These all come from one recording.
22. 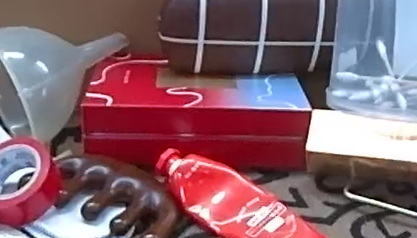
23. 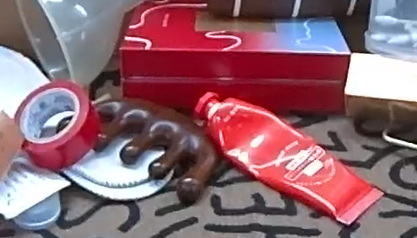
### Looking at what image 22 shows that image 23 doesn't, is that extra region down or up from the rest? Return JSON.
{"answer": "up"}

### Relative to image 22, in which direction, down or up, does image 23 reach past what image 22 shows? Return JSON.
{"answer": "down"}

